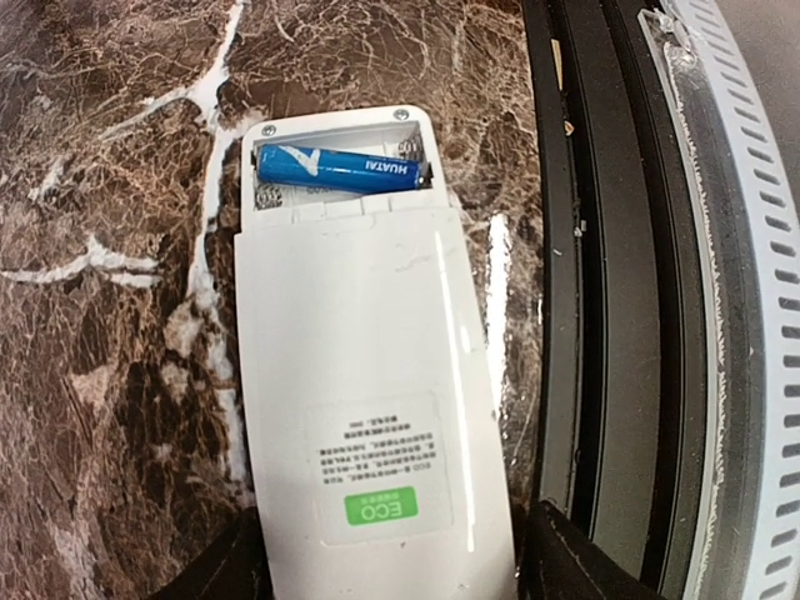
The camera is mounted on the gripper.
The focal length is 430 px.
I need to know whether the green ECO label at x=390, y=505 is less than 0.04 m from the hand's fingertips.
Yes.
